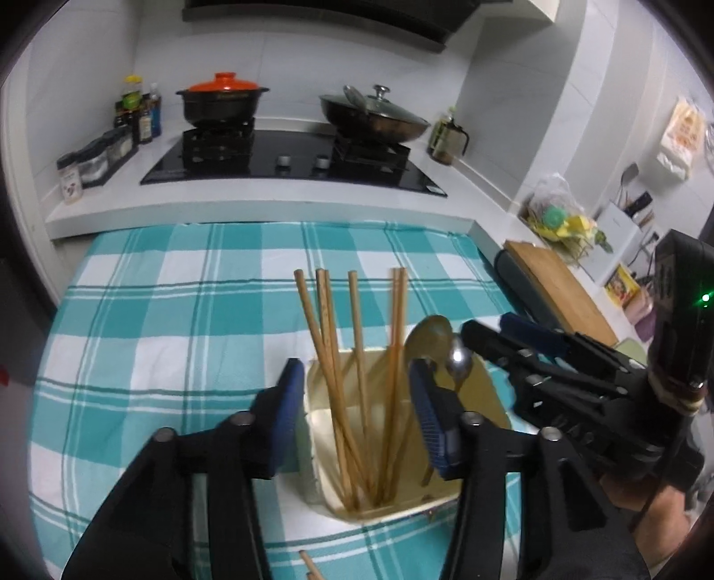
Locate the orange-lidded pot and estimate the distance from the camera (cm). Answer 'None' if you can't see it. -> <221, 101>, 46 cm
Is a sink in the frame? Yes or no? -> no
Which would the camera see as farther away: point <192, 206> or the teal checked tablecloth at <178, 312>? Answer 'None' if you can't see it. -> point <192, 206>
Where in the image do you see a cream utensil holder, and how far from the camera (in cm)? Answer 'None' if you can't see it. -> <446, 499>, 14 cm
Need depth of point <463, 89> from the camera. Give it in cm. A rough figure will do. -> about 82 cm
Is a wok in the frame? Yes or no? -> yes
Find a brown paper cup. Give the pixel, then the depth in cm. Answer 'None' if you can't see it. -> None
